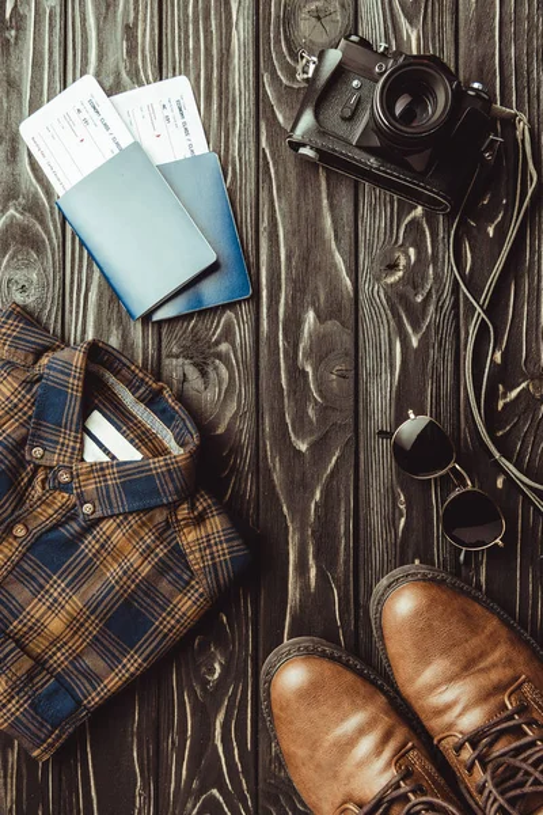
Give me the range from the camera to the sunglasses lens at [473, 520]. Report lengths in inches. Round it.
38 inches.
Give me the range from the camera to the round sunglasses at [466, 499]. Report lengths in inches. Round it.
38 inches.
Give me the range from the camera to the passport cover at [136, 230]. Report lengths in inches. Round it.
39 inches.
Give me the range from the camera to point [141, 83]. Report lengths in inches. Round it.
40 inches.
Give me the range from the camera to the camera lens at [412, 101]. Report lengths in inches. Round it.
37 inches.
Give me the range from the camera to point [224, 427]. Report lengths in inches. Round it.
40 inches.
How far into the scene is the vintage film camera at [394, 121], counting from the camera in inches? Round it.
36 inches.
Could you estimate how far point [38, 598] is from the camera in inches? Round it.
37 inches.
